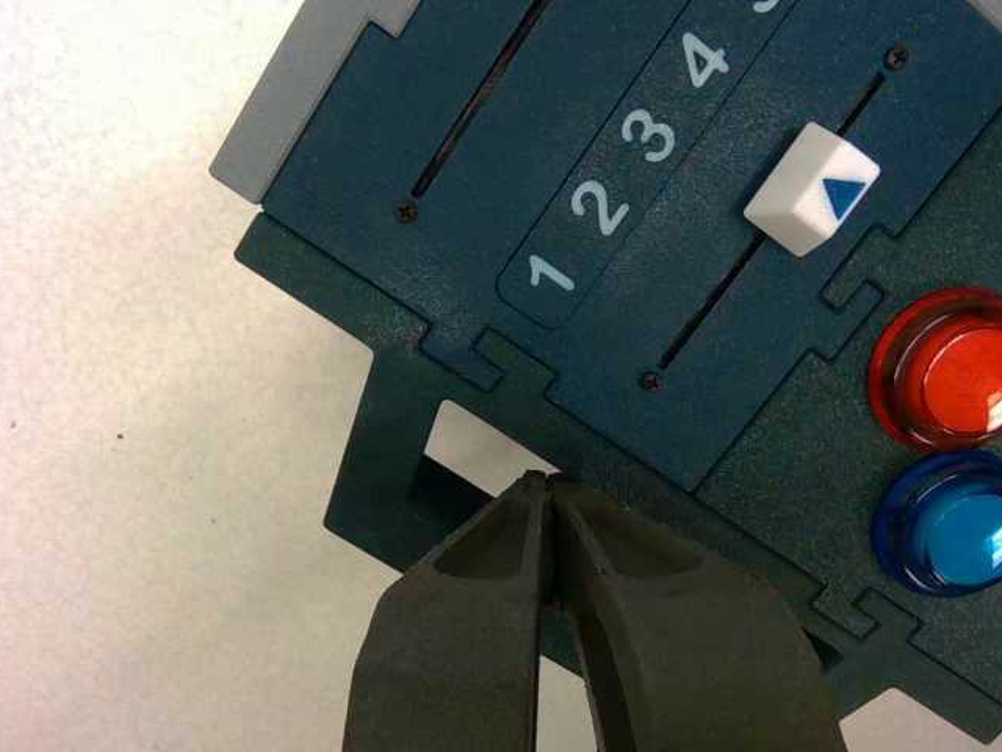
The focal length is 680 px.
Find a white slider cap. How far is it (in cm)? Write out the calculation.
Pixel: (813, 188)
Edges: (775, 165), (846, 217)
Apparent span = √((846 − 775)² + (217 − 165)²) = 88 px
True span ≈ 1.4 cm
Distance from the camera = focal length × true span ÷ apparent span = 680 × 1.4 ÷ 88 = 10.8 cm
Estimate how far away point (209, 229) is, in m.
0.147
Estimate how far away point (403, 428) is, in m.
0.122
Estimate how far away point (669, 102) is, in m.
0.112
